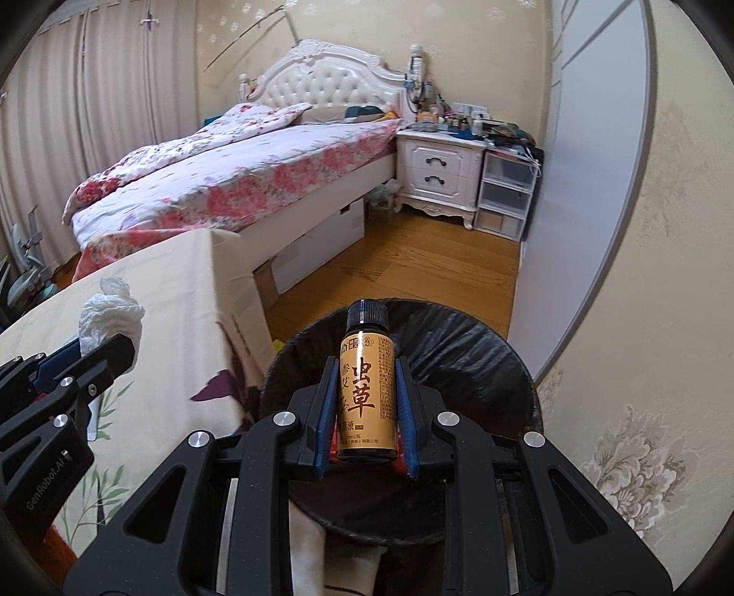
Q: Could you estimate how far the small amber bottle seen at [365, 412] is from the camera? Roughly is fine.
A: 10 centimeters
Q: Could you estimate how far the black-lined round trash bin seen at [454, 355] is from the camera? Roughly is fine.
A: 30 centimeters
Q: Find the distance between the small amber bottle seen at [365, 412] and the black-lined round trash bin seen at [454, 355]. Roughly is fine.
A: 23 centimeters
